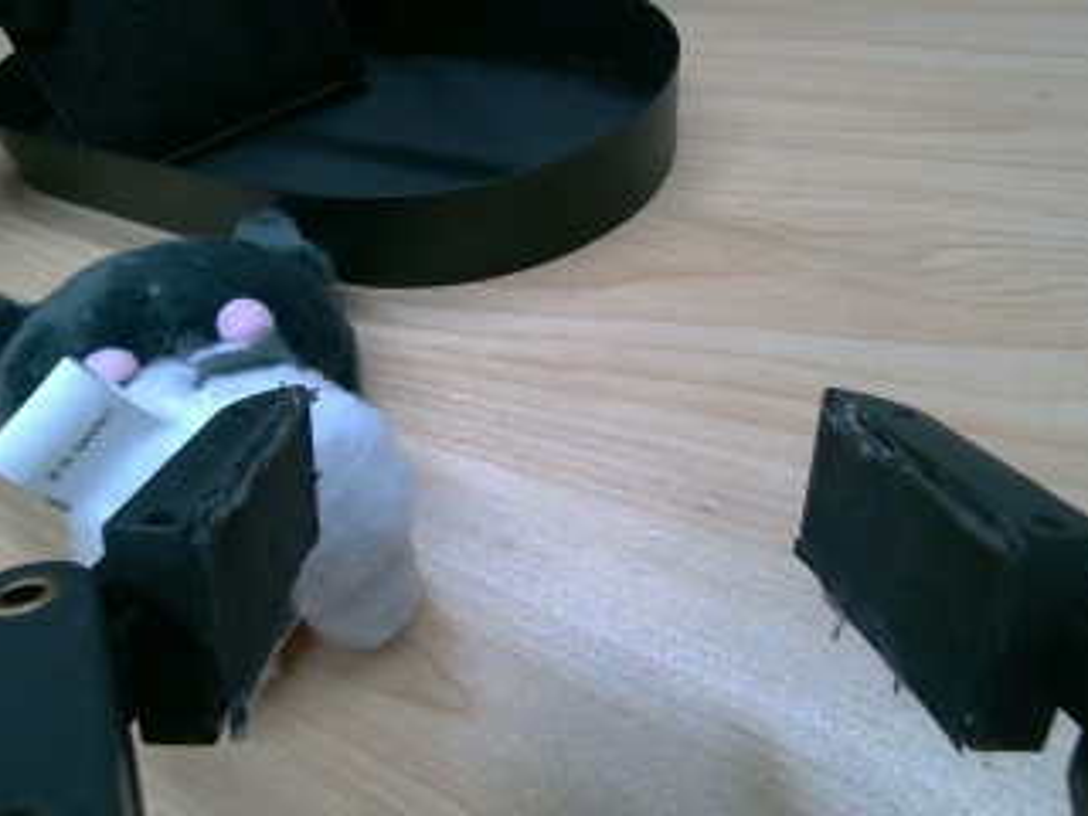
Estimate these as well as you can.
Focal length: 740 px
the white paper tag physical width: 18 mm
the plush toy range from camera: 139 mm
